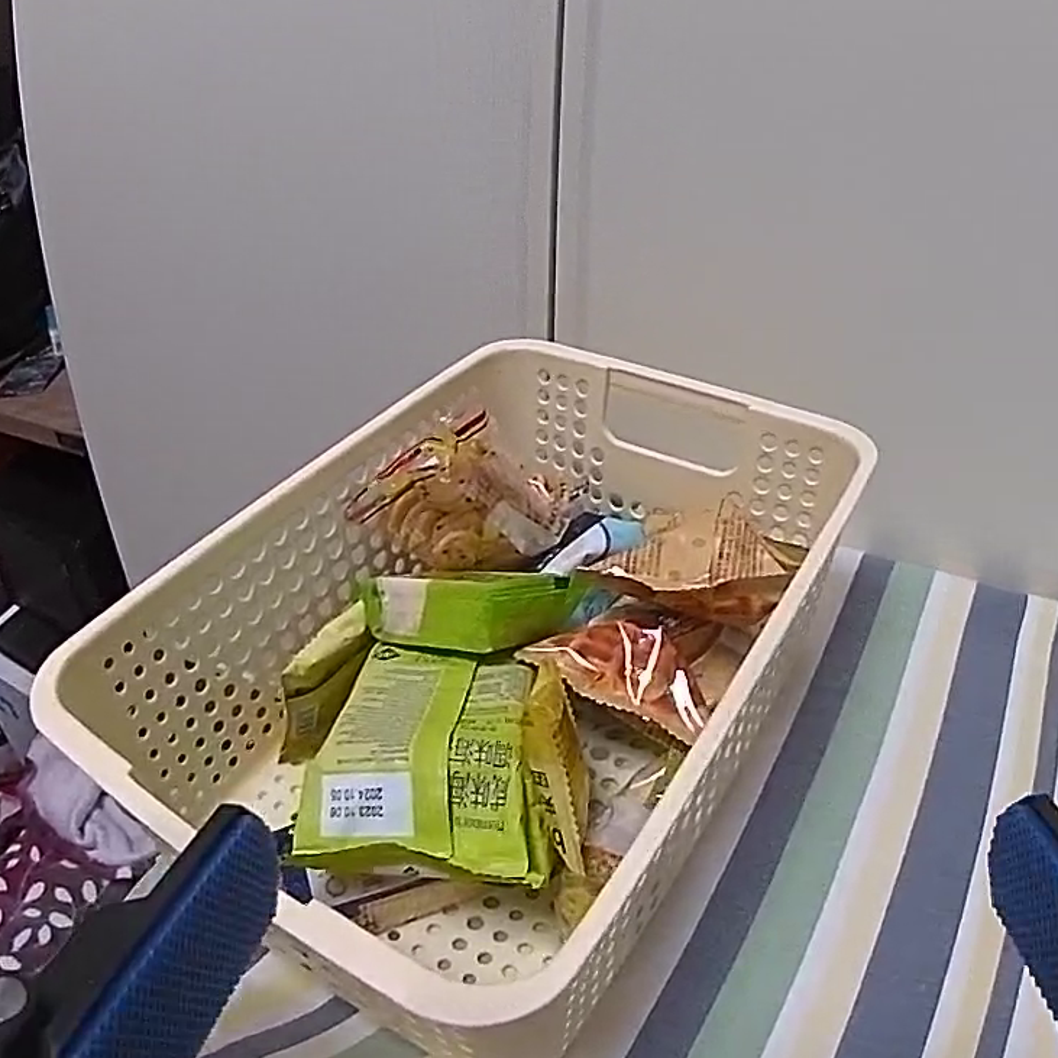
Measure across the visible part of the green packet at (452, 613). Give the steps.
True size ≈ 9.1 cm
Edges: (365, 613), (588, 613)
Apparent size = 588 − 365 = 223 px
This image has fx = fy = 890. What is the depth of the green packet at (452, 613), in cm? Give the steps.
Depth = focal length × true size / apparent size = 890 × 9.1 / 223 = 36.3 cm
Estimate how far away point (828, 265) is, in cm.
41.1
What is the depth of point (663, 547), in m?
0.356
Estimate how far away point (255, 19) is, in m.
0.419
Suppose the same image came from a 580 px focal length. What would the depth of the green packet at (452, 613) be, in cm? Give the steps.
Depth = focal length × true size / apparent size = 580 × 9.1 / 223 = 23.7 cm
